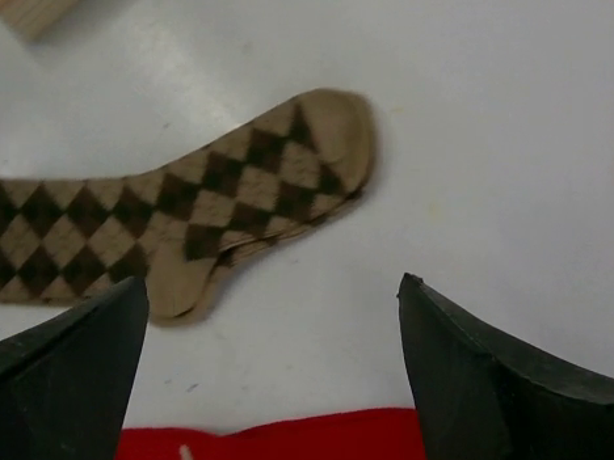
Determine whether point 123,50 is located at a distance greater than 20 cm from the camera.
yep
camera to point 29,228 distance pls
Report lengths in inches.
12.7 in
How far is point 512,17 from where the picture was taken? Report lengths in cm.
35.2 cm
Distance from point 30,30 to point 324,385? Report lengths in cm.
30.0 cm
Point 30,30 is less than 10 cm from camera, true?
nope
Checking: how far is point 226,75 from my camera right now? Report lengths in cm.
34.3 cm
